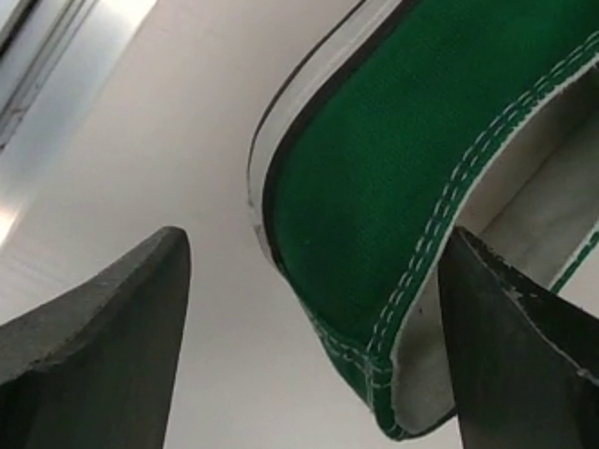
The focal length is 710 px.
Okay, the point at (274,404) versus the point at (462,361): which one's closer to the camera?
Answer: The point at (462,361).
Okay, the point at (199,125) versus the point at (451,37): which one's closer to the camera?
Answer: The point at (451,37).
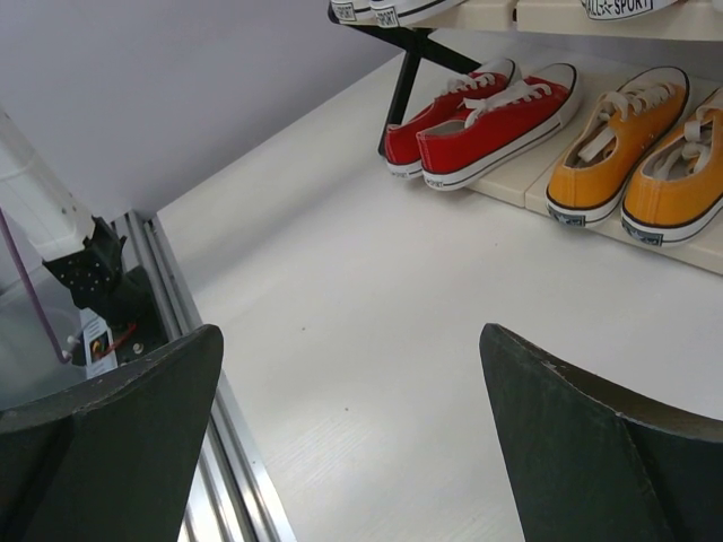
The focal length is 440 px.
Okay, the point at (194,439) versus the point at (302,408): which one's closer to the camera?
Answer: The point at (194,439).
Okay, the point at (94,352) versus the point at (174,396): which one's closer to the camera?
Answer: The point at (174,396).
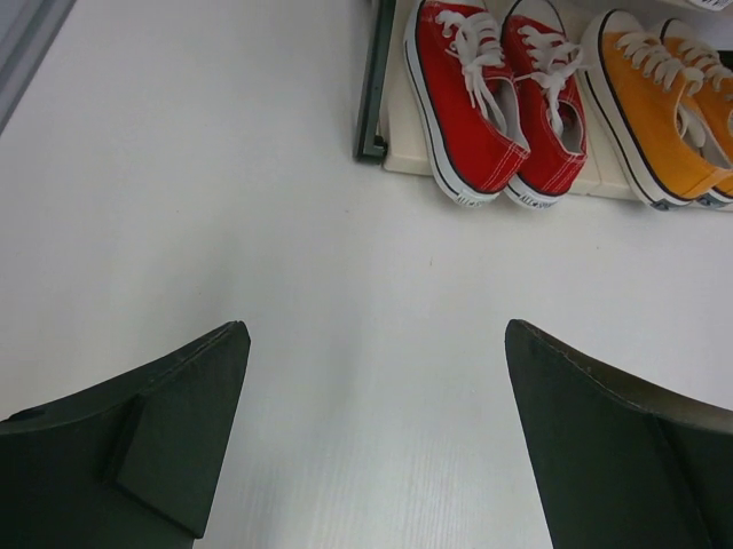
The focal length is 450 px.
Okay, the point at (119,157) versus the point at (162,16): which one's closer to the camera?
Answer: The point at (119,157).
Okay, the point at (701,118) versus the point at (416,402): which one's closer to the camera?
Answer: The point at (416,402).
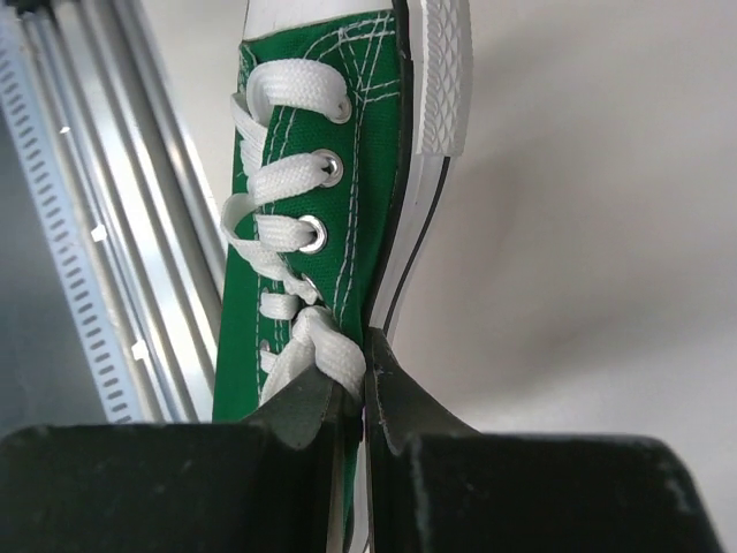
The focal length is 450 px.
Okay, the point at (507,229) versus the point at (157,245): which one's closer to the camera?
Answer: The point at (507,229).
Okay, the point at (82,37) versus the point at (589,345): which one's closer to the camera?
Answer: The point at (589,345).
